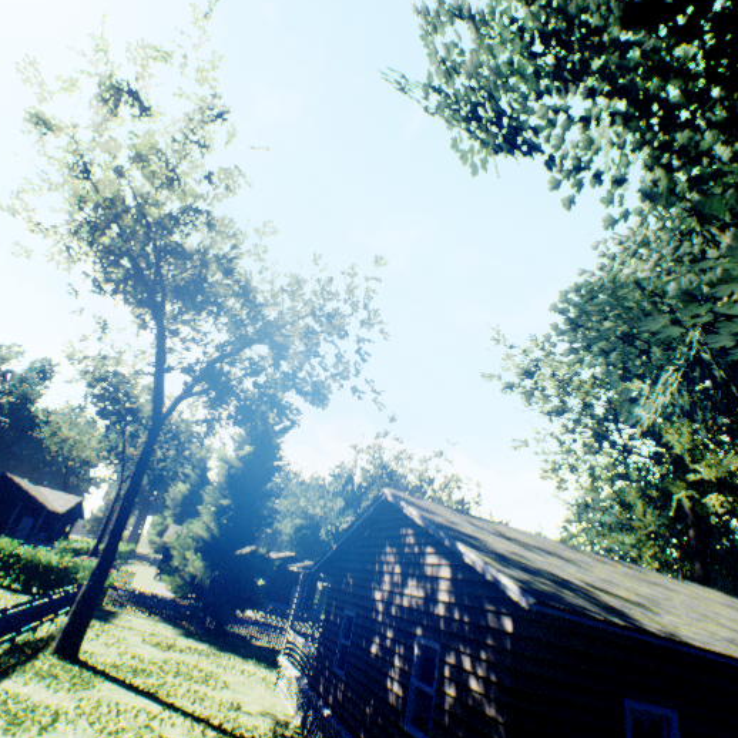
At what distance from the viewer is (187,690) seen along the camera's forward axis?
579 inches

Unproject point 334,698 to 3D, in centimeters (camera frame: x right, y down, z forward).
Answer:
(-101, 900, 1270)

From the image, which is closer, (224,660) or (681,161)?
(681,161)

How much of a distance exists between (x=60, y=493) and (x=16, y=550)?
3569cm

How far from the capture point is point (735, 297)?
1118 cm

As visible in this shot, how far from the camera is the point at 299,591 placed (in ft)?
66.1

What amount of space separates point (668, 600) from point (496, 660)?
4.98 metres

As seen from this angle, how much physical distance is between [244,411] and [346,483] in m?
63.3

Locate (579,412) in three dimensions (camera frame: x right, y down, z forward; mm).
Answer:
(17044, 3503, 38647)

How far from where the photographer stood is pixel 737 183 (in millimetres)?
9493

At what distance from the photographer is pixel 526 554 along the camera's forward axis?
9.55m

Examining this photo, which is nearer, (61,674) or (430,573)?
(430,573)

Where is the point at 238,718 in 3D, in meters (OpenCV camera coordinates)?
(-3.93, 10.39, 13.65)

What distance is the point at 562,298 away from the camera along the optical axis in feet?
44.0

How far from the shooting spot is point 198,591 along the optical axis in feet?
85.7

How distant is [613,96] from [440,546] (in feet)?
32.5

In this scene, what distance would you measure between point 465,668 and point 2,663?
13.3 m

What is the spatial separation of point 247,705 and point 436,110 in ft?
60.4

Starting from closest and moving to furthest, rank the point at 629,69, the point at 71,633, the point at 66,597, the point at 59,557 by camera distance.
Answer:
the point at 629,69 < the point at 71,633 < the point at 66,597 < the point at 59,557

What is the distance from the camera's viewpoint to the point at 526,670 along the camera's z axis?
7184mm

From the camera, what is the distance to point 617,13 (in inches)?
236

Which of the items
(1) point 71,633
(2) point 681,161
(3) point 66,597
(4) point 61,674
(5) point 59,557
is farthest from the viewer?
(5) point 59,557

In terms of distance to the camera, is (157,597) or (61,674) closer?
(61,674)
